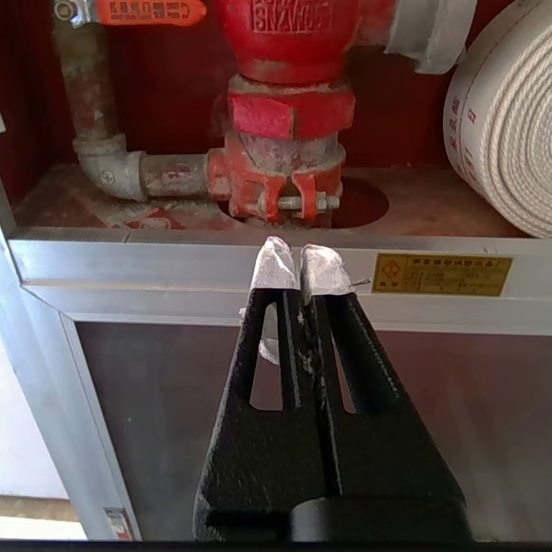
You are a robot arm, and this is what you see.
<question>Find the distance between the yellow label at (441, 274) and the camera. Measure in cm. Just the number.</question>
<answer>34.6</answer>
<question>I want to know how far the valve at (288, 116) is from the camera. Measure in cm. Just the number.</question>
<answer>33.1</answer>
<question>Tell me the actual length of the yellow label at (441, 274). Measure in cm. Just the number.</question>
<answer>9.3</answer>
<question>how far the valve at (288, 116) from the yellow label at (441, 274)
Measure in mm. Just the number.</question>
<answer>153</answer>
